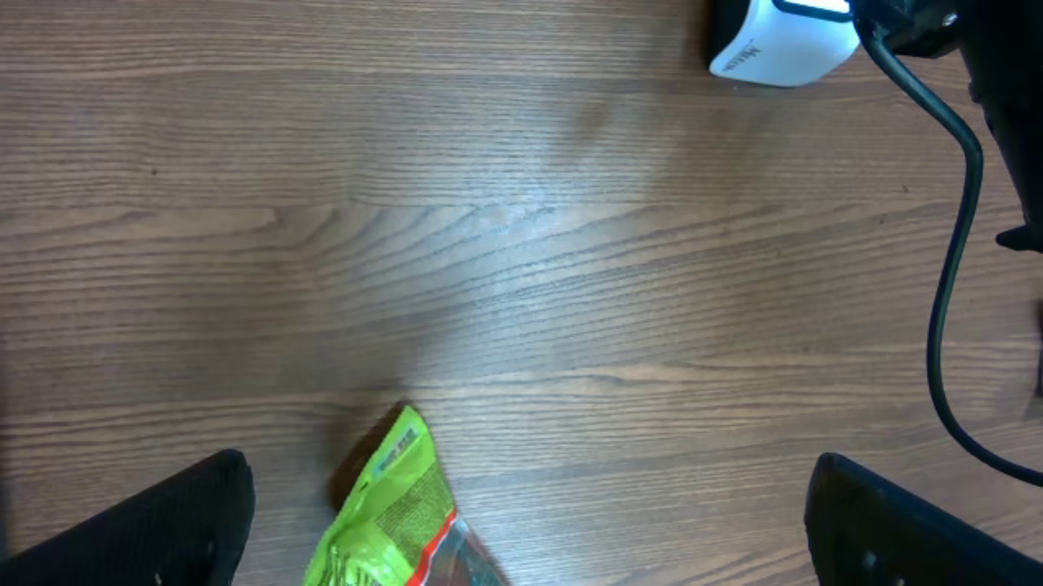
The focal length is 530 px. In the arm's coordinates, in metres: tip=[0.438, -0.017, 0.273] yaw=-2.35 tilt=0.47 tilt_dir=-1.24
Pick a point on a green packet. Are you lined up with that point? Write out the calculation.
Green packet: pixel (400, 542)
Going straight down, the gripper lands at: (435, 326)
Gap right in the image: about -0.024 m
Gap up in the image: about -0.119 m
Image right, in the arm's axes = (cos(yaw), sin(yaw)) = (cos(-2.35), sin(-2.35)) = (-0.703, -0.711)
Image up, in the arm's axes = (-sin(yaw), cos(yaw)) = (0.711, -0.703)
Move = gap right * image right + gap up * image up = -0.024 * (-0.703, -0.711) + (-0.119) * (0.711, -0.703) = (-0.068, 0.101) m
Goal = tip + move = (0.438, -0.017) + (-0.068, 0.101) = (0.370, 0.084) m
Length of the move = sqrt((-0.068)^2 + 0.101^2) = 0.122 m
Lined up (within 0.02 m)? 0.122 >= 0.02, so no
